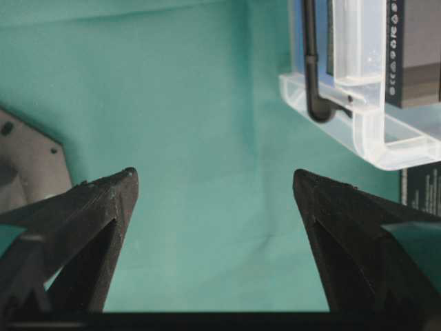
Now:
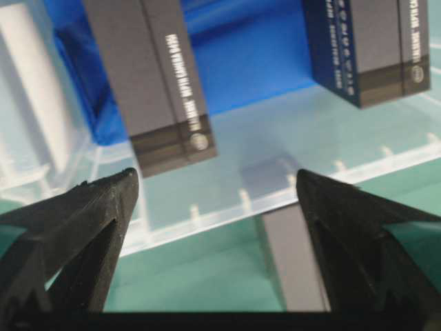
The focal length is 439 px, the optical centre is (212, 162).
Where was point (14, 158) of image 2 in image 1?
[368, 57]
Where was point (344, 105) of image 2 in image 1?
out of view
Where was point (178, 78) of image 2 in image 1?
out of view
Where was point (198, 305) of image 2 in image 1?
hidden
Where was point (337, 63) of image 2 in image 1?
out of view
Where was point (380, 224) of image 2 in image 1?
on the gripper
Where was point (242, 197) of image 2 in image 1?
out of view
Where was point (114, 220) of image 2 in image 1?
on the gripper
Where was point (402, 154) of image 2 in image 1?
out of view
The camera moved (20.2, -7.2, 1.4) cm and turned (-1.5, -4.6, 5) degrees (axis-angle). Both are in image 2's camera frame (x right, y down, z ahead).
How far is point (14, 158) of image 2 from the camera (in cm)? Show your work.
Match in image 1: (368, 57)
Lens distortion: small
Without the rotation = (368, 57) rotated by (1.5, 4.6, -5) degrees = (399, 26)
Shift in x = 399 - 14 = 385 px
Pixels from centre = 399 - 212 = 187 px
Depth = (focal length * move right - pixels from centre * move ahead) / shift = (439 * 20.2 - 187 * 1.4) / 385 = (8867.8 - 261.8) / 385 = 8606 / 385 = 22.4 cm
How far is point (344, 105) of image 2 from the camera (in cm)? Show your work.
Match in image 1: out of view, so can't triangulate
Estimated depth ≈ 34.1 cm
